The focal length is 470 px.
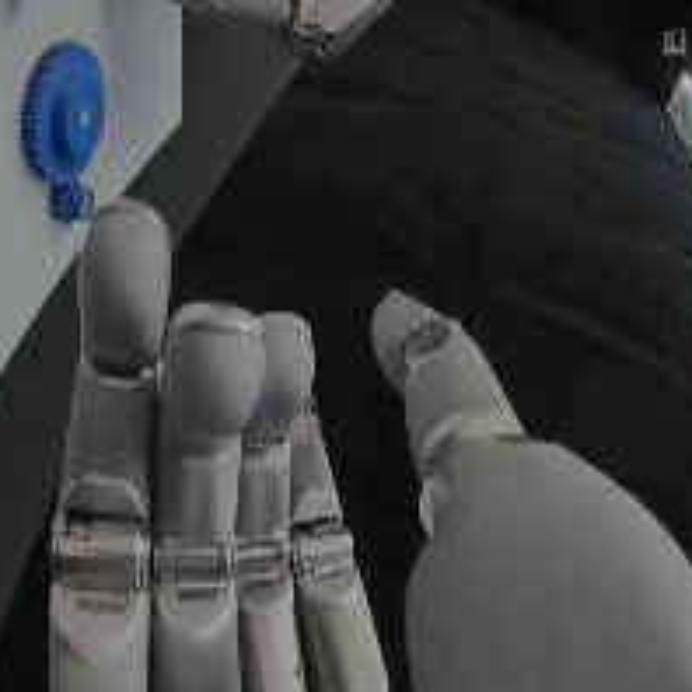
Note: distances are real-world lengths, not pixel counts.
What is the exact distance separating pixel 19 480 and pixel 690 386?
152.7 centimetres

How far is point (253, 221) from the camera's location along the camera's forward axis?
47.63 inches

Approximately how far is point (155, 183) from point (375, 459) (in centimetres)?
58.8

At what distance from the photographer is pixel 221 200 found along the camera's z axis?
1.212 m

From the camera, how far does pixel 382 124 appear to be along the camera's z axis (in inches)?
64.34

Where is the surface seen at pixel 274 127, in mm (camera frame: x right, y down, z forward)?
(-234, -566, 1479)

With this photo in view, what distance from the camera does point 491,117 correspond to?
1895 mm

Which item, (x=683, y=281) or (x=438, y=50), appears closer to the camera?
(x=683, y=281)

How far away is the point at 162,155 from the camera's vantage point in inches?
15.01

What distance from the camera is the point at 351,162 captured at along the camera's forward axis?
1441mm

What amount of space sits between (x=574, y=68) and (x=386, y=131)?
210.1 cm

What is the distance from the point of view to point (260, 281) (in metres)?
1.087

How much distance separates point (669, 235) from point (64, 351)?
7.090 feet

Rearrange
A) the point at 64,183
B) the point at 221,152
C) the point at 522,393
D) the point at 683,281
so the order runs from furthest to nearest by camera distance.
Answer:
the point at 683,281, the point at 522,393, the point at 221,152, the point at 64,183

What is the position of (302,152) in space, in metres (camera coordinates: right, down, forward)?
(-0.139, -0.484, 1.440)

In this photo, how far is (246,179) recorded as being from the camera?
4.308ft

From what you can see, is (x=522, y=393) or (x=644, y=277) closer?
(x=522, y=393)

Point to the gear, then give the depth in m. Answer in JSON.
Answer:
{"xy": [61, 117], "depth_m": 0.209}
